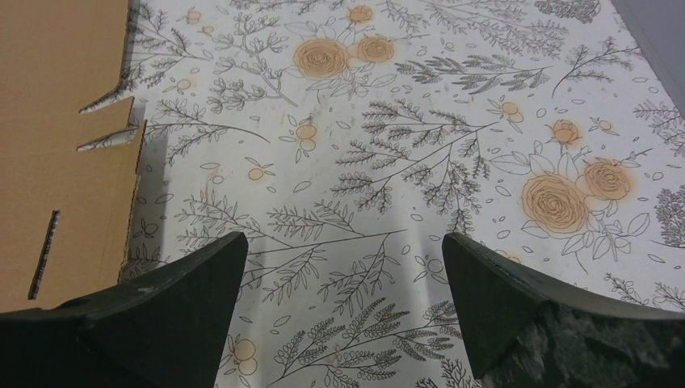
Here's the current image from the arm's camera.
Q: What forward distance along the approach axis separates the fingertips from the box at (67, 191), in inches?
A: Moving straight along its axis, the tool tip reaches the level of the box after 1.9 inches.
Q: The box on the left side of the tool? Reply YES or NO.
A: YES.
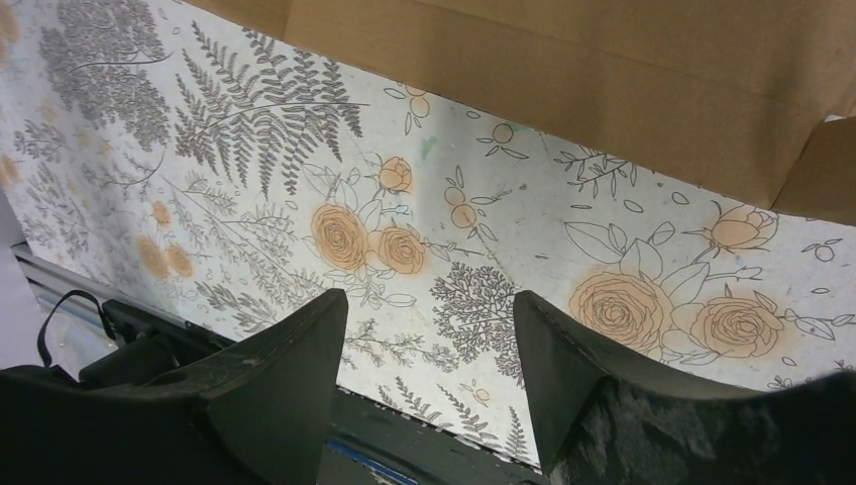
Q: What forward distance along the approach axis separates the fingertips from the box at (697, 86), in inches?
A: Moving straight along its axis, the tool tip reaches the level of the box after 1.6 inches.
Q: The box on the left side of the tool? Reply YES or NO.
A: NO.
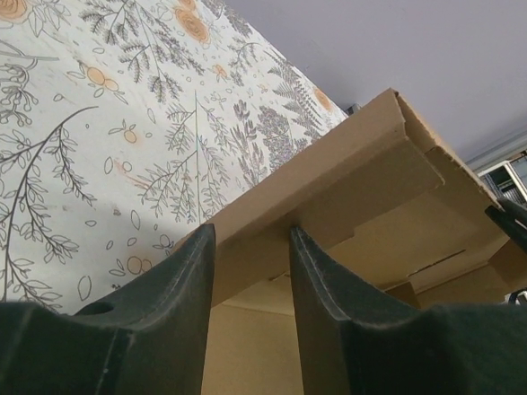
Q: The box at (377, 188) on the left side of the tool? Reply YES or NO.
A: NO.
